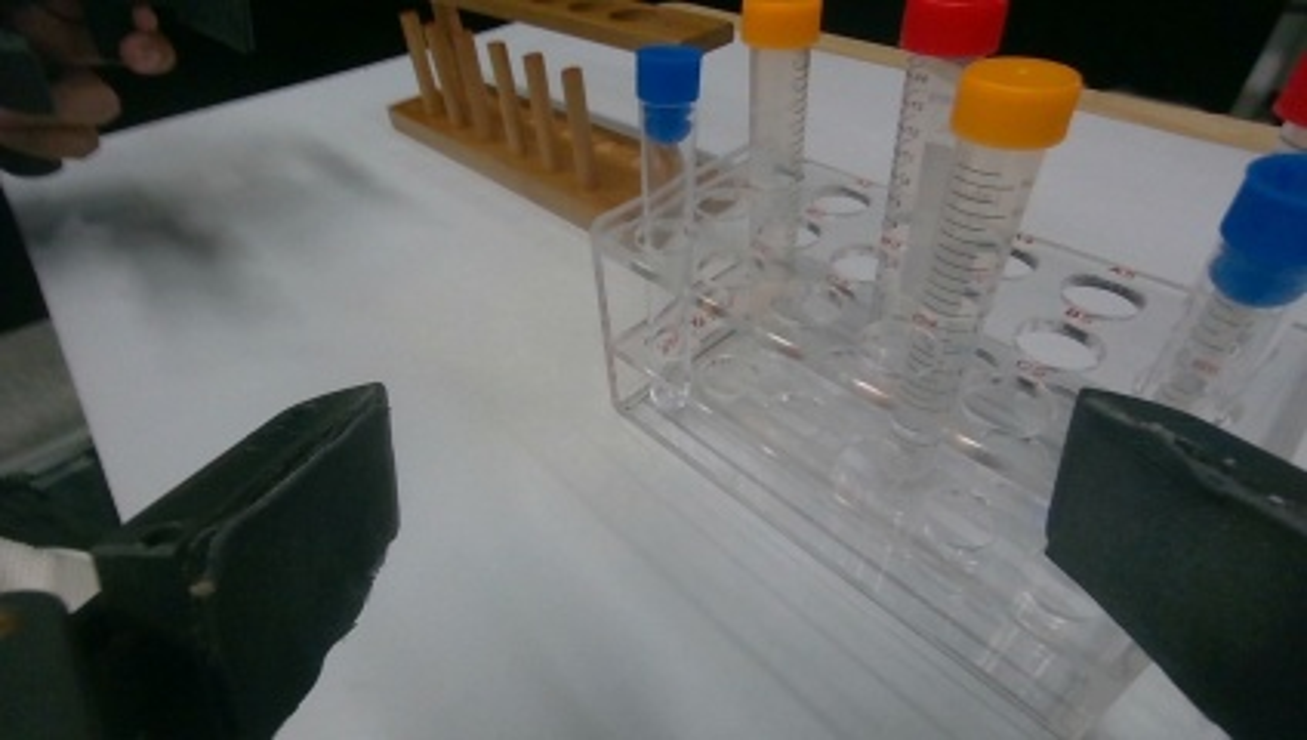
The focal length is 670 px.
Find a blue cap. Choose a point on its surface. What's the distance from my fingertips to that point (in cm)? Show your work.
Where the fingertips would meet: at (705, 408), depth ≈ 11.2 cm
Blue cap: at (1259, 266), depth ≈ 10.1 cm
Ahead = object depth - fingertip depth = 10.1 - 11.2 = -1.1 cm
Right of the fingertips ≈ 8.3 cm
Down from the fingertips ≈ -2.2 cm
Straight-line distance = √(ahead² + right² + down²) = √((-1.1)² + 8.3² + (-2.2)²) = 8.7 cm
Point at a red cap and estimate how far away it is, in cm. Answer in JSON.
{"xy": [960, 32], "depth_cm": 14.2}
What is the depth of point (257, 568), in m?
0.06
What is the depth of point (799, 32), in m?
0.17
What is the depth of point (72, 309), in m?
0.31
